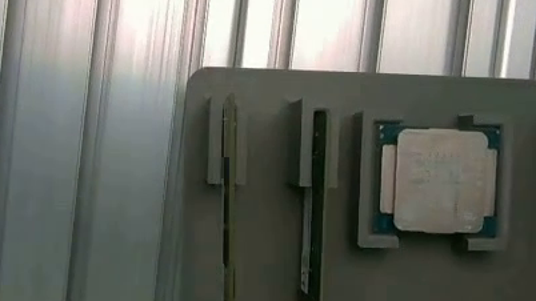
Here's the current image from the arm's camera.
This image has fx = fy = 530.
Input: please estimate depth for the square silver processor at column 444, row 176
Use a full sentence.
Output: The square silver processor at column 444, row 176 lies at roughly 21.8 centimeters from the camera.
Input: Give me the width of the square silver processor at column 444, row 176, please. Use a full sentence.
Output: The estimated width of the square silver processor at column 444, row 176 is 4.4 centimeters.
